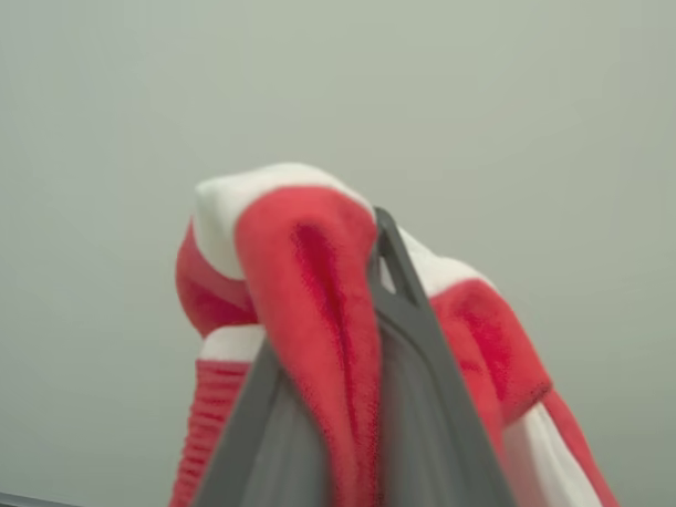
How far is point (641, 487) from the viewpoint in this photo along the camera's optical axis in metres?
0.646

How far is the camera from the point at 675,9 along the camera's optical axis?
1.546 ft

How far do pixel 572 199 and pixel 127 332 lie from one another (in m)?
0.538

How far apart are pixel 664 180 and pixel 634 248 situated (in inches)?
2.90

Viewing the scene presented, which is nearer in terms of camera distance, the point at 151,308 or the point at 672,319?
the point at 672,319

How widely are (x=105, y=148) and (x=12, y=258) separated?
0.203 meters

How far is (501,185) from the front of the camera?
1.807ft

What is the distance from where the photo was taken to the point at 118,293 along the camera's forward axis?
666 millimetres

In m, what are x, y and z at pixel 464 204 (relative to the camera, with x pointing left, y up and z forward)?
(-0.132, 0.052, 0.564)

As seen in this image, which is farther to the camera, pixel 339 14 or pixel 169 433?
pixel 169 433

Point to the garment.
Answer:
(303, 292)

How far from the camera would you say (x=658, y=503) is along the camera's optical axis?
65.0 cm

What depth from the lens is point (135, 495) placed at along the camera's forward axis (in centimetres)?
77.0

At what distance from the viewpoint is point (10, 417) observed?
0.764 m

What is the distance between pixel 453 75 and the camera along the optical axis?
52.1 cm

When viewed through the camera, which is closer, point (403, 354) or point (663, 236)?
point (403, 354)

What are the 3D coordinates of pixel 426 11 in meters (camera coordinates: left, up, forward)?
(-0.086, 0.235, 0.504)

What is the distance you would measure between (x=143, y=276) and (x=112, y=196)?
0.333ft
